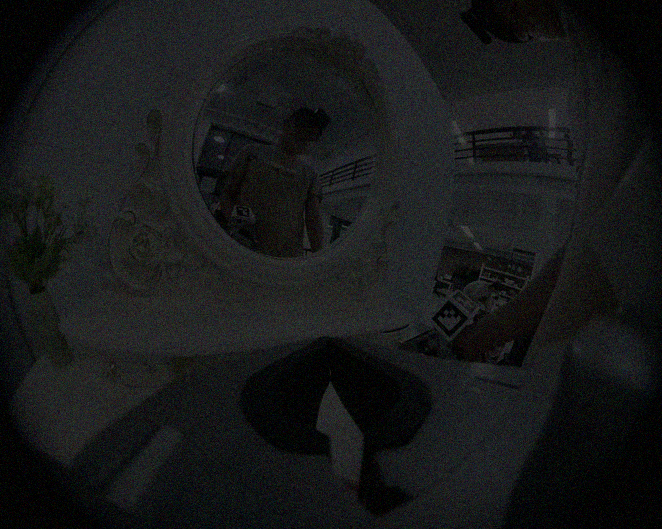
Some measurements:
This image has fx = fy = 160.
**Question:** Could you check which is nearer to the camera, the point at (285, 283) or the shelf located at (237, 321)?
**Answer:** the shelf located at (237, 321)

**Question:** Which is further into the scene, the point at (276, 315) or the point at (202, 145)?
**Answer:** the point at (202, 145)

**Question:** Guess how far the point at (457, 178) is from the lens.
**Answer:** 88.1 inches

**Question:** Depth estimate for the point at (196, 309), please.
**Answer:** 8.7 inches

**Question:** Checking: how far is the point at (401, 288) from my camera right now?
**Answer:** 24.1 inches

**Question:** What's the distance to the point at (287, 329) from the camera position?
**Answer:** 9.9 inches

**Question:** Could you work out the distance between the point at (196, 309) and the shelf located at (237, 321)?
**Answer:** 3.4 inches

